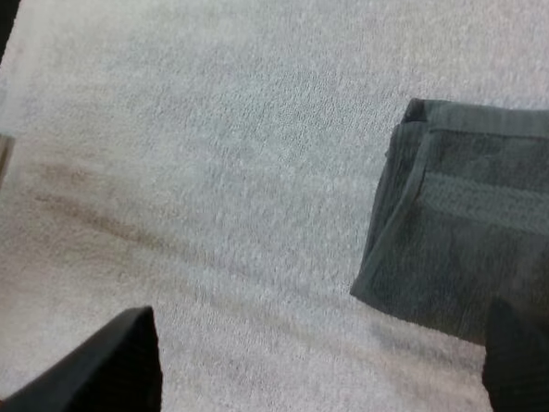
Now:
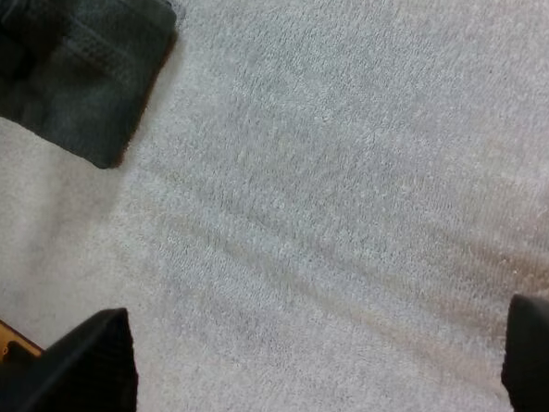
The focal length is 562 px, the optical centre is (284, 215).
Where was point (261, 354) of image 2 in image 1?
[253, 396]
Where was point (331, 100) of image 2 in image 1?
[293, 159]
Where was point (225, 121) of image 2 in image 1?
[202, 188]
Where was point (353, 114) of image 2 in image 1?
[313, 168]
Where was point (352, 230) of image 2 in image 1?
[323, 268]
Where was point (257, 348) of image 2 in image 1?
[249, 391]
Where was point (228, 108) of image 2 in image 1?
[203, 177]
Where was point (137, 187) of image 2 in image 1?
[126, 257]
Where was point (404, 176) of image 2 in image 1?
[362, 215]
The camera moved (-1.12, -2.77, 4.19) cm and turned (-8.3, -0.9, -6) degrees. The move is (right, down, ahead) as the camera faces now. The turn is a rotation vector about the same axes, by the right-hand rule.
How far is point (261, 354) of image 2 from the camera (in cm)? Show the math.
Match in image 1: (253, 396)
Lens distortion: small
Corrected for the turn = (253, 396) rotated by (8.3, 0.9, 6) degrees = (249, 306)
Parallax in y = 306 - 354 = -48 px
Pixels from centre = 306 - 215 = 91 px
Depth = (focal length * move down - pixels from centre * move ahead) / parallax = (562 * (-2.77) - 91 * 4.19) / (-48) = (-1556.74 - 381.29) / (-48) = -1938.03 / (-48) = 40.4 cm
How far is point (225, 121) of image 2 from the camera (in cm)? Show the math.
Match in image 1: (202, 188)
Lens distortion: small
Corrected for the turn = (202, 188) rotated by (8.3, 0.9, 6) degrees = (217, 97)
Parallax in y = 97 - 121 = -24 px
Pixels from centre = 97 - 215 = -118 px
Depth = (focal length * move down - pixels from centre * move ahead) / parallax = (562 * (-2.77) - (-118) * 4.19) / (-24) = (-1556.74 - (-494.42)) / (-24) = -1062.32 / (-24) = 44.3 cm
